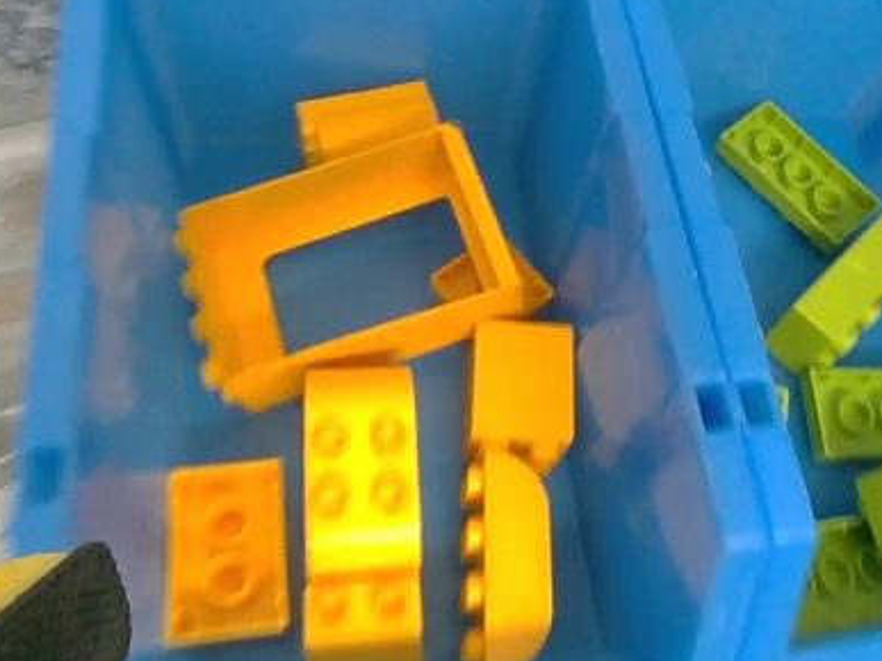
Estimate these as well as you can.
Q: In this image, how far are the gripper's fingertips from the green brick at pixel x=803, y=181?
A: Around 30.5 cm.
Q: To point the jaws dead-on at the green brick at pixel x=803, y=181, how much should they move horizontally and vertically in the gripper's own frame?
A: 11.6 cm to the right and 5.4 cm down.
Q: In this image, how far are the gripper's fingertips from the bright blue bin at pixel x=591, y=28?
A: Around 19.3 cm.
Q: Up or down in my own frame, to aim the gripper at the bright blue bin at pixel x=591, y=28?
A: Up.
